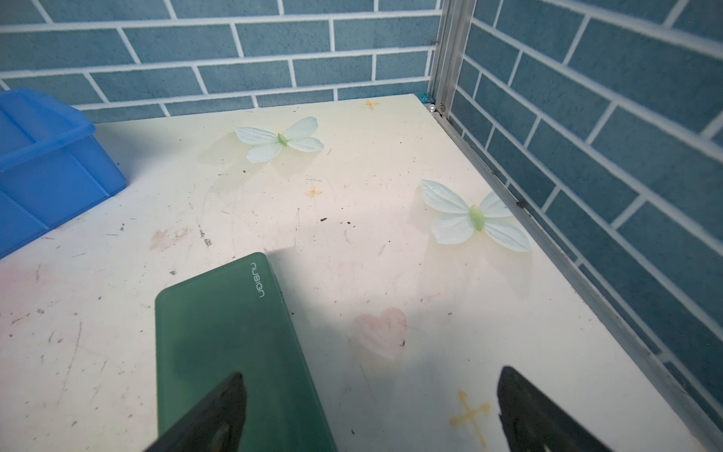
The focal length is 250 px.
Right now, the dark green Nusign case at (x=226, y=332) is 10.1cm from the gripper tips.
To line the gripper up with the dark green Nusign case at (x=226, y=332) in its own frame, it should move 8.5cm left and 3.0cm down.
